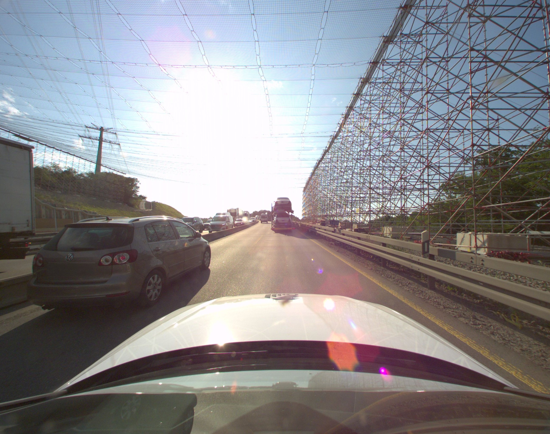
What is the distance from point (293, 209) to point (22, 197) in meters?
18.2

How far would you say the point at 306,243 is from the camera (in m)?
12.1

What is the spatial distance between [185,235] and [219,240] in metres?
9.93

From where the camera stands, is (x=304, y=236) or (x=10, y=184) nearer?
(x=10, y=184)

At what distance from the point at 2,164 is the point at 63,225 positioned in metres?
7.01

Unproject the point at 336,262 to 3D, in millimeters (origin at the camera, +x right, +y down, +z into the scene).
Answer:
(1935, 1558, 6956)

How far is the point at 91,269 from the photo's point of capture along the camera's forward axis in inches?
103

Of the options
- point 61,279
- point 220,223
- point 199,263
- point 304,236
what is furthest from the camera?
point 220,223

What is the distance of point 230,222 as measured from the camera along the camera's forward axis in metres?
24.0

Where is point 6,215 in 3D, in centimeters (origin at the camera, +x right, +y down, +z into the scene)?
(-846, -2, 639)

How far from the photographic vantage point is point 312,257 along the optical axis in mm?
7847

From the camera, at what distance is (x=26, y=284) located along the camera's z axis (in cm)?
226

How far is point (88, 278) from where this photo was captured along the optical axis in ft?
8.11

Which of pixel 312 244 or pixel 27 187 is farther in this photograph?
pixel 312 244

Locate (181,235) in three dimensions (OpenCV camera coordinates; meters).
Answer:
(-2.29, 0.45, 4.84)

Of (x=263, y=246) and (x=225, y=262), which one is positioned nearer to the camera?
(x=225, y=262)

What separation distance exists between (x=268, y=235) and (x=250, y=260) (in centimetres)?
1033

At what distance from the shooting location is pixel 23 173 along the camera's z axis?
22.5 feet

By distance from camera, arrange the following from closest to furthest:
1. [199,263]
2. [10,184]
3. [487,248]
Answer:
[199,263], [10,184], [487,248]

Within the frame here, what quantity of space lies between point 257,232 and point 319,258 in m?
14.6

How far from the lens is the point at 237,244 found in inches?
461

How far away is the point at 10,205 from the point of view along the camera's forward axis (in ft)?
21.3

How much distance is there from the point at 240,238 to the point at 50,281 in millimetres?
12906
